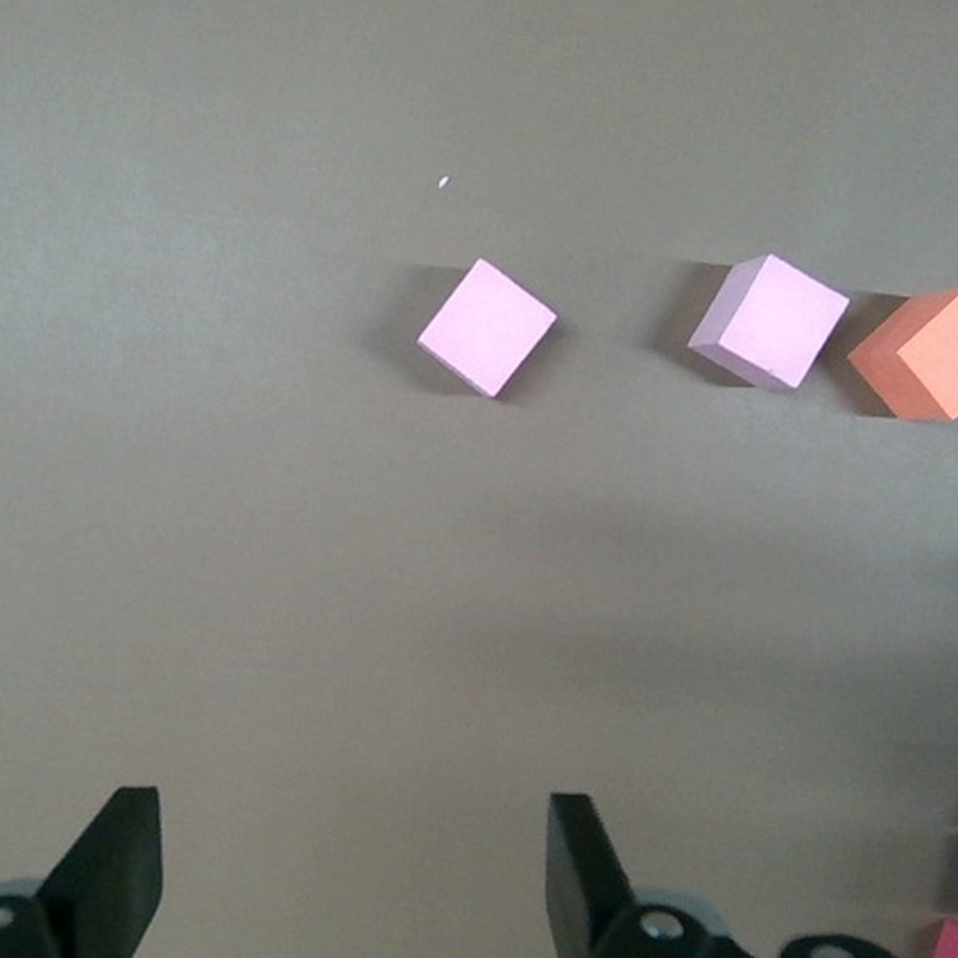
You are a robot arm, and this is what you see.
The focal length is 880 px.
The width across the pink block @ column 488, row 327 works out to 2.3 in.
